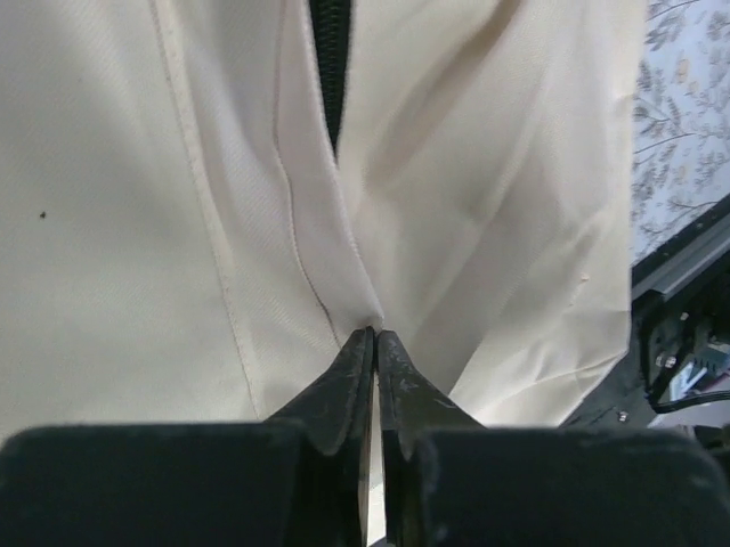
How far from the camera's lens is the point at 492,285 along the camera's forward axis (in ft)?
0.69

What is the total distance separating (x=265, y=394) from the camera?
204mm

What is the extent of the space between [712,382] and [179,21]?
49.6 cm

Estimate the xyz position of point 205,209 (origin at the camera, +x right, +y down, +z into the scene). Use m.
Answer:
(-0.055, -0.022, 0.173)

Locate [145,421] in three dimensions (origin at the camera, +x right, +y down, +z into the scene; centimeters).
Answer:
(-8.3, 5.6, 18.7)

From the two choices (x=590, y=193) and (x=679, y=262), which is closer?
(x=590, y=193)

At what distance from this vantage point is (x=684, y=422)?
42.2 cm

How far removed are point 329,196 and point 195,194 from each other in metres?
0.05

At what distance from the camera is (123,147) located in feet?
0.52

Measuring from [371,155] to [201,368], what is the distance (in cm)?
10.6

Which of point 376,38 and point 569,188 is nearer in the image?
point 376,38

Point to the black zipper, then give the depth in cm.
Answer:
(330, 58), 16.8 cm

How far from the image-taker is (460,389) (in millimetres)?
227

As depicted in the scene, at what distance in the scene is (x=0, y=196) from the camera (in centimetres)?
14.7

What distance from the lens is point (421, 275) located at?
0.672ft

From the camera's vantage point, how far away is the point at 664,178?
12.47 inches

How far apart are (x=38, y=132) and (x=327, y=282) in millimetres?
100

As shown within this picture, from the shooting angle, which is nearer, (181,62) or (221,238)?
(181,62)
